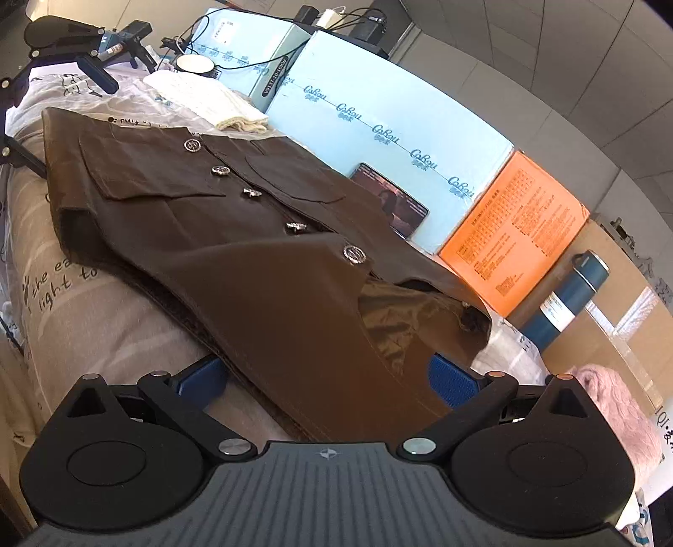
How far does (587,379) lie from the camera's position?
0.289 metres

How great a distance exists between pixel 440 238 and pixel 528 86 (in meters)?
3.950

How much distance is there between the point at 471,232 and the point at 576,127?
153.25 inches

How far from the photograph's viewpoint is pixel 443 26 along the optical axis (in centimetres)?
273.5

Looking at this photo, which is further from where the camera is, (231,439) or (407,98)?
(407,98)

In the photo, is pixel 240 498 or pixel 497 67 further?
pixel 497 67

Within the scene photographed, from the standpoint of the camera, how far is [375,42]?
1.794ft

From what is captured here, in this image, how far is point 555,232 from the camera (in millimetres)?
481

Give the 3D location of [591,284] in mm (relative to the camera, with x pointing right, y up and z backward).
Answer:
(452, -8, -394)

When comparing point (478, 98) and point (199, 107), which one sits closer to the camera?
point (199, 107)

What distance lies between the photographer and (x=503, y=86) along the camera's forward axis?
294.7 cm

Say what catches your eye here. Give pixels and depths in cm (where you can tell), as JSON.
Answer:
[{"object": "orange box", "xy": [513, 236], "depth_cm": 53.5}, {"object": "cardboard box", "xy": [610, 337]}, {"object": "cream folded cloth", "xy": [206, 99], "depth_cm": 49.1}, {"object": "tablet", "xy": [391, 202], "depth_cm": 56.4}, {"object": "pink fluffy cloth", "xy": [618, 404]}, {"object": "jacket stand light blue boxes", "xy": [379, 105], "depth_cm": 52.6}]

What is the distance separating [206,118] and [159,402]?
0.515 m

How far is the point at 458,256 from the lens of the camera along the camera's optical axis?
60.8cm

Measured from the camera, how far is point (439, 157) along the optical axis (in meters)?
0.523

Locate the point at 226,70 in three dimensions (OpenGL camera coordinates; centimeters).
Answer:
(-25.7, 53.9, -64.8)

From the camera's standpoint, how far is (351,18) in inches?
21.98

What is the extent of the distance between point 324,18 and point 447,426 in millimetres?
817
